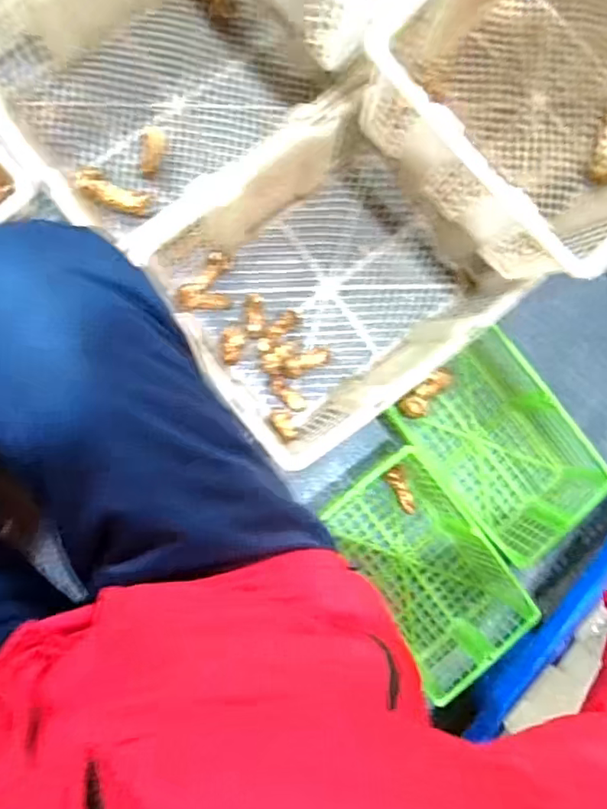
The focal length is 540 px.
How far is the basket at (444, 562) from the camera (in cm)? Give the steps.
Opposite edges: (359, 478), (490, 668)
Real size ≈ 36.0 cm
Size in pixels = √((490 - 359)² + (668 - 478)²) = 231 px
Distance = focal length × real size / size in pixels = 540 × 36.0 / 231 = 84.2 cm
